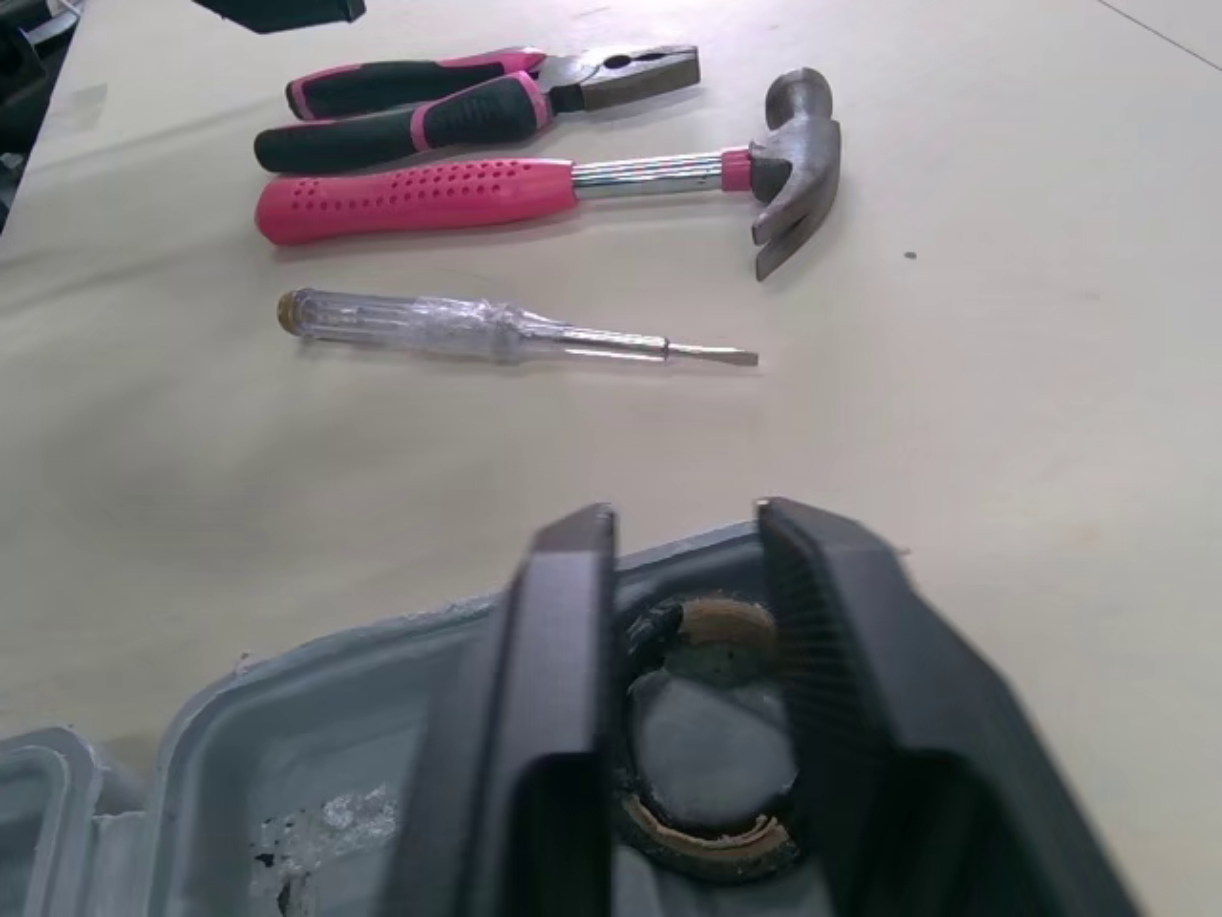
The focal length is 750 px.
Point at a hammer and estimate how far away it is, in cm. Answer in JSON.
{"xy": [791, 170], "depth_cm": 20.9}
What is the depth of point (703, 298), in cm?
20.8
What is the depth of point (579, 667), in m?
0.064
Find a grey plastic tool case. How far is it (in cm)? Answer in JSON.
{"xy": [270, 820], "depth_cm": 13.5}
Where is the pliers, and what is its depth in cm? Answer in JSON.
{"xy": [499, 96], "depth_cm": 25.2}
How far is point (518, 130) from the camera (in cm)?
25.8
